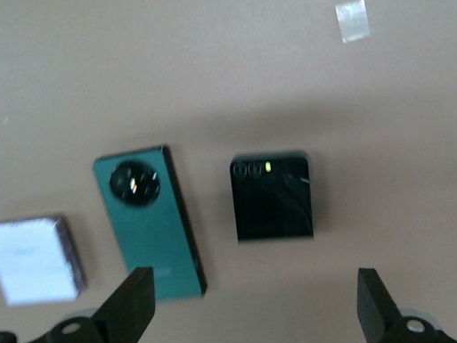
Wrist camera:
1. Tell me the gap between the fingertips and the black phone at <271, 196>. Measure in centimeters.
14.7 centimeters
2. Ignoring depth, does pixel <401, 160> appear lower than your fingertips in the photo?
no
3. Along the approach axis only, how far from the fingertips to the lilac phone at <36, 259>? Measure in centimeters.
16.6 centimeters
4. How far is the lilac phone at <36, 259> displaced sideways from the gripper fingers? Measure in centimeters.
22.7 centimeters to the left
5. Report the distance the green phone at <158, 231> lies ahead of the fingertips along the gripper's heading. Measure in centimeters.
16.2 centimeters
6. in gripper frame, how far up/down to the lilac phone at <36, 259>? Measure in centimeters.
6.5 centimeters down
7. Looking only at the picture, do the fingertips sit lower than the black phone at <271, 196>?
yes
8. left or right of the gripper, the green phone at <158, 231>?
left
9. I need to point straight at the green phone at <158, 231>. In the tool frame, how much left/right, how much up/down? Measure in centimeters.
10.5 centimeters to the left / 3.4 centimeters down
